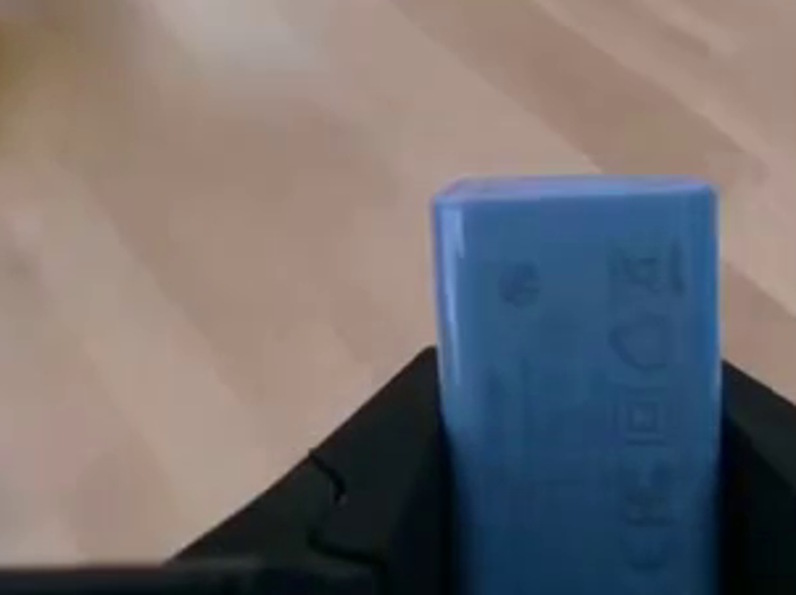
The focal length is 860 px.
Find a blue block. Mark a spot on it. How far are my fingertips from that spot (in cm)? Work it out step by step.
Where the fingertips would meet: pixel (578, 389), depth ≈ 10.9 cm
Blue block: pixel (570, 256), depth ≈ 7.9 cm
Forward = object depth - fingertip depth = 7.9 - 10.9 = -3.0 cm
Right of the fingertips ≈ -0.4 cm
Down from the fingertips ≈ -1.7 cm
Total distance = sqrt(forward^2 + right^2 + down^2) = sqrt((-3.0)^2 + (-0.4)^2 + (-1.7)^2) = 3.5 cm
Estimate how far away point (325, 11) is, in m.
0.477
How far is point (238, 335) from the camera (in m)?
0.392
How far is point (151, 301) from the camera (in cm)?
41.3
